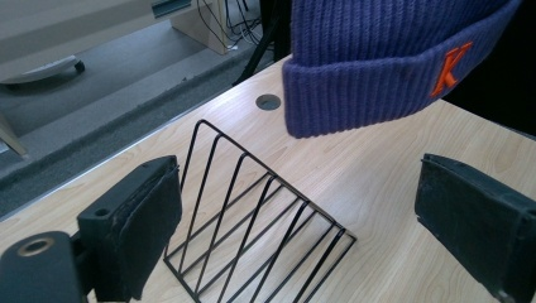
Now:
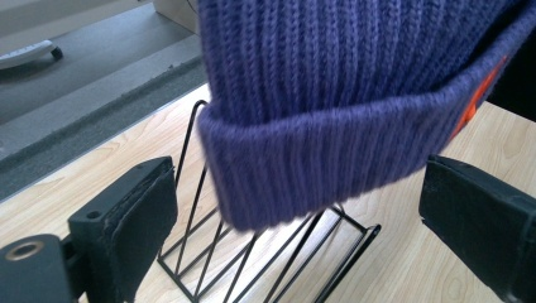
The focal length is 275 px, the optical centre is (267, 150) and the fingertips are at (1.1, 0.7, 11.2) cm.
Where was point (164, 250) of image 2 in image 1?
[169, 251]
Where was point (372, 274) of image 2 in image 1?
[359, 279]
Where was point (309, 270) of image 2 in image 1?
[298, 276]
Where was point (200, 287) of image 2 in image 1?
[199, 285]
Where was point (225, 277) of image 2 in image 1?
[221, 278]
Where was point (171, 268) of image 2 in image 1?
[175, 267]
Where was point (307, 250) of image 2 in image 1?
[297, 258]
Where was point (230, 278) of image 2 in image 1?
[224, 280]
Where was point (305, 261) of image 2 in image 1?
[293, 269]
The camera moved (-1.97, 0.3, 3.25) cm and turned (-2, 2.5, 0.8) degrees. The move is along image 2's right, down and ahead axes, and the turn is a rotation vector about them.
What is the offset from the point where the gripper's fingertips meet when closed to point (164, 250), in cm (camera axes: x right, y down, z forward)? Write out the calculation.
Same point in image 1: (169, 251)
Lens distortion: small
With the camera's turn undone = (169, 251) rotated by (2, -2.5, -0.8) degrees = (158, 243)
Shift in y = 243 − 250 = -7 px, too small to triangulate
Depth ≈ 31.0 cm
Right of the camera = (x − centre x) × depth ÷ focal length = (164 − 267) × 31.0 ÷ 275 = -11.6 cm
Down from the camera = (y − centre y) × depth ÷ focal length = (250 − 150) × 31.0 ÷ 275 = 11.3 cm
Offset = (right, down, depth) − fingertips = (-11.6, 11.3, 31.0) − (1.1, 0.7, 11.2) = (-12.7, 10.6, 19.8) cm
Between the fingers? no
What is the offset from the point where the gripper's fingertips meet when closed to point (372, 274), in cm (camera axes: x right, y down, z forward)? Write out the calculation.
Same point in image 1: (359, 279)
Lens distortion: small
With the camera's turn undone = (359, 279) rotated by (2, -2.5, -0.8) degrees = (346, 265)
Shift in x = 346 − 372 = -26 px
Pixels from centre = 346 − 267 = 79 px
Depth = (focal length × move right − pixels from centre × move ahead) ÷ shift = (275 × (-1.97) − 79 × 3.25) ÷ (-26) = (-541.75 − 256.75) ÷ (-26) = -798.5 ÷ (-26) = 30.7 cm
Right of the camera ≈ 11.9 cm
Down from the camera ≈ 14.0 cm
Offset = (right, down, depth) − fingertips = (11.9, 14.0, 30.7) − (1.1, 0.7, 11.2) = (10.8, 13.3, 19.5) cm
Between the fingers? no
